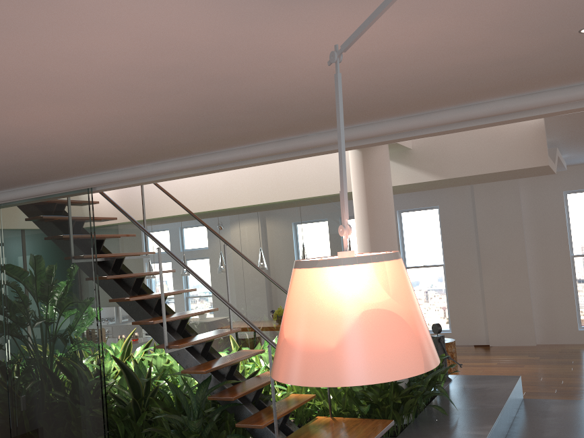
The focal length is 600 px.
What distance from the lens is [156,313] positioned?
4.48 meters

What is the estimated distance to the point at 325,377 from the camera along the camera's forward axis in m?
1.11

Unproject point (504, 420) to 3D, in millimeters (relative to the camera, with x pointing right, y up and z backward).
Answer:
(1670, -1583, -4667)

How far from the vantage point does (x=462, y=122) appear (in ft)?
9.69

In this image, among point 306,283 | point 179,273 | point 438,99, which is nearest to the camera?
point 306,283

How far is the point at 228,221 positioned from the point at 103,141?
357 centimetres

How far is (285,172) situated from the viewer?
5985mm

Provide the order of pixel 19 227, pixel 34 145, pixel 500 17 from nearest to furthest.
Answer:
1. pixel 500 17
2. pixel 34 145
3. pixel 19 227

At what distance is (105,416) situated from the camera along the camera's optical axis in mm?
3984

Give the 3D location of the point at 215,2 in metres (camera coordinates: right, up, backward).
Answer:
(-0.19, 0.53, -1.47)

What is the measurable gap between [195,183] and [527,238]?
5.59 meters

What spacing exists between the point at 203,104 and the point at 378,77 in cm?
70

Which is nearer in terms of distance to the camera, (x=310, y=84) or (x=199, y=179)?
(x=310, y=84)

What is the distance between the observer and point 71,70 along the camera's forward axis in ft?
6.15

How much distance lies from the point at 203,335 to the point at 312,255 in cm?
189

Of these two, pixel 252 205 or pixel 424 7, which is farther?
pixel 252 205

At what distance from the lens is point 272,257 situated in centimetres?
621

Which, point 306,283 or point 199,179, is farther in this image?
point 199,179

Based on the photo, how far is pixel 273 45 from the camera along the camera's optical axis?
1.80m

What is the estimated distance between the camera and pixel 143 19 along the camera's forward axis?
1534 mm

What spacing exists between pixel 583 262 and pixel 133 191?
22.0ft

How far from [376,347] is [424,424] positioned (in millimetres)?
3682

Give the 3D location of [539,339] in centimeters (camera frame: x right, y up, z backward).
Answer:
(386, -189, -925)
